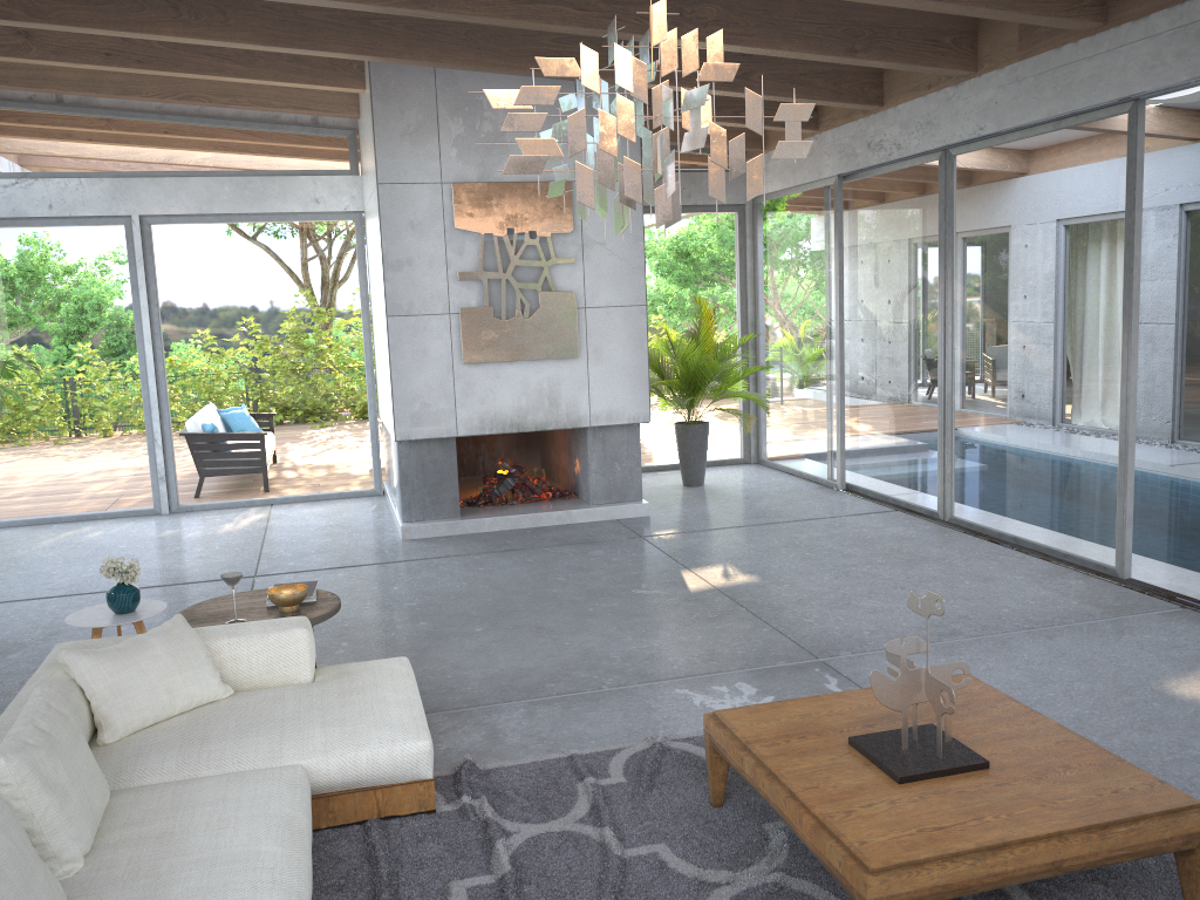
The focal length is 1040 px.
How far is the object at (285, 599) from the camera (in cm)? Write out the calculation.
Opposite edges: (267, 595), (307, 595)
True span ≈ 18.1 cm
Span in pixels = 307 − 267 = 40 px
Distance = focal length × true span ÷ span in pixels = 1040 × 18.1 ÷ 40 = 470.6 cm
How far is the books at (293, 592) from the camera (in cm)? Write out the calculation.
Opposite edges: (267, 597), (316, 591)
True span ≈ 23.0 cm
Span in pixels = √((316 − 267)² + (597 − 591)²) = 49 px
Distance = focal length × true span ÷ span in pixels = 1040 × 23.0 ÷ 49 = 488.2 cm
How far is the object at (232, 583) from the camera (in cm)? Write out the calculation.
Opposite edges: (231, 571), (235, 623)
True span ≈ 22.6 cm
Span in pixels = √((235 − 231)² + (623 − 571)²) = 52 px
Distance = focal length × true span ÷ span in pixels = 1040 × 22.6 ÷ 52 = 452.0 cm
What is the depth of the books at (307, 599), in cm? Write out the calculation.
Opposite edges: (267, 597), (316, 591)
True span ≈ 23.5 cm
Span in pixels = √((316 − 267)² + (597 − 591)²) = 49 px
Distance = focal length × true span ÷ span in pixels = 1040 × 23.5 ÷ 49 = 498.8 cm
